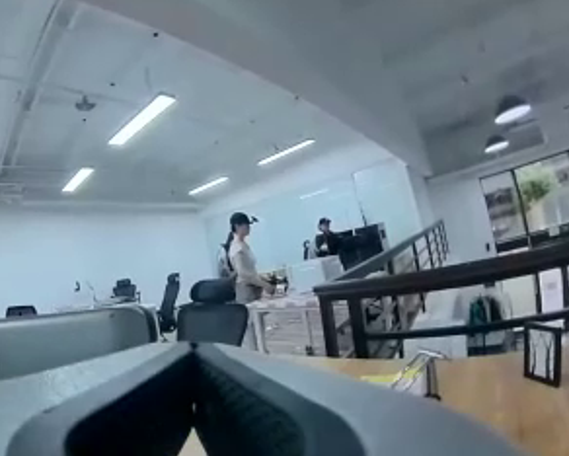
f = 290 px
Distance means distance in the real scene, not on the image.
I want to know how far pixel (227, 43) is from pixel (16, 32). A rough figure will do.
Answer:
2.2 m
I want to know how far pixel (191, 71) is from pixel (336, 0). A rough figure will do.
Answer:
1.9 m
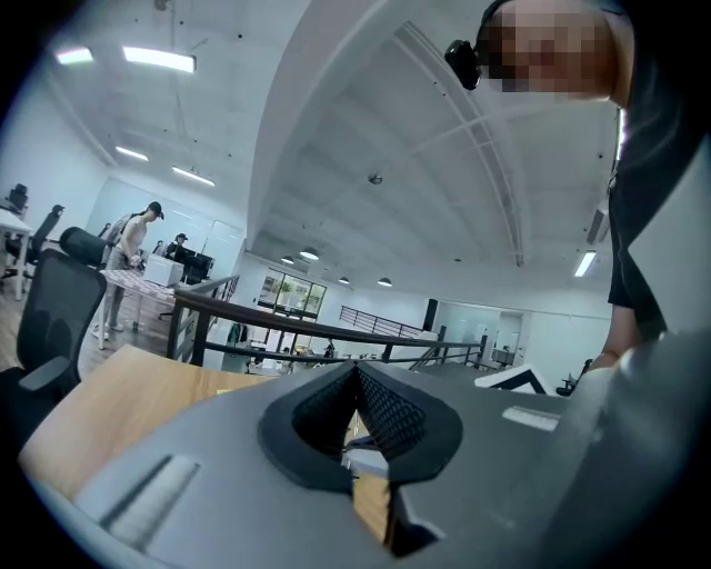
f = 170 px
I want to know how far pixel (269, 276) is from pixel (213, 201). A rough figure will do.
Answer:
3.3 m
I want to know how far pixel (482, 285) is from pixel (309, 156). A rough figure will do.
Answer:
5.6 m
